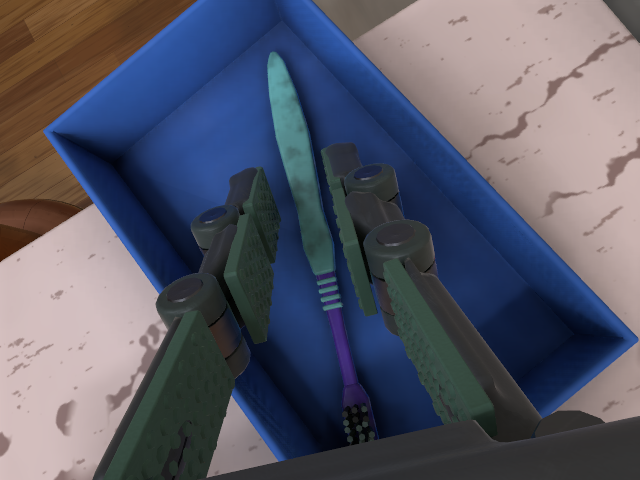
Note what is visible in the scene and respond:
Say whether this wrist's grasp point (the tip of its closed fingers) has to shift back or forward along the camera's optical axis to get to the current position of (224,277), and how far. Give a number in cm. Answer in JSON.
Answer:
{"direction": "back", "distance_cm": 5.0}

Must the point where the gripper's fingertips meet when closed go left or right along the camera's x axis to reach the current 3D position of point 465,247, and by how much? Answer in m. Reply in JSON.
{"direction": "right", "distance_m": 0.066}

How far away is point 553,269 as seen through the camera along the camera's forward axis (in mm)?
154

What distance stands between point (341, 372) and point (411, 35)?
0.151 meters

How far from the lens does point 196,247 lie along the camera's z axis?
0.692ft

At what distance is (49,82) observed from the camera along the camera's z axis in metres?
1.184

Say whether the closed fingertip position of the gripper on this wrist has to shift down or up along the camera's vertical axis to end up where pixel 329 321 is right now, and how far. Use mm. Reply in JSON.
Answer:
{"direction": "down", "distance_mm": 44}

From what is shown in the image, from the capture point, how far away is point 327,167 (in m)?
0.163

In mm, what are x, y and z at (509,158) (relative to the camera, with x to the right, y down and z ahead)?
(80, -34, 202)

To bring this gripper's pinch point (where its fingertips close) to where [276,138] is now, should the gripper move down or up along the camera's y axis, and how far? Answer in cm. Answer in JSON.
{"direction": "up", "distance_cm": 3.2}

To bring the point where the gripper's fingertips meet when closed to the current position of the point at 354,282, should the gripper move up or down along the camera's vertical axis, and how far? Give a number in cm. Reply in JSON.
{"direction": "down", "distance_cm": 2.2}

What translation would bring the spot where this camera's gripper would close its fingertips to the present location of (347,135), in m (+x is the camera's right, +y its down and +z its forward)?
(0.019, -0.034, 0.039)

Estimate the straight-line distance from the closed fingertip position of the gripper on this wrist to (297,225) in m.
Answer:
0.037

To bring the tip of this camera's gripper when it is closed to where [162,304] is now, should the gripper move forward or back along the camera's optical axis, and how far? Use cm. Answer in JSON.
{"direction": "back", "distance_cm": 5.6}

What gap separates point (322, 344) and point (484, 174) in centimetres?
9.8

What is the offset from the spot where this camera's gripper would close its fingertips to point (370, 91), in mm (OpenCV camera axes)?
(26, -46, 15)

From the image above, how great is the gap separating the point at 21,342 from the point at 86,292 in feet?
0.124

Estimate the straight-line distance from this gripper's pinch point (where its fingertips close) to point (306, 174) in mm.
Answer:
35

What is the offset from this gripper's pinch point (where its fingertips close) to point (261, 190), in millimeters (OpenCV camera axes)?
(-14, -6, 3)

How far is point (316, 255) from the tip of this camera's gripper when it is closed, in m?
0.031
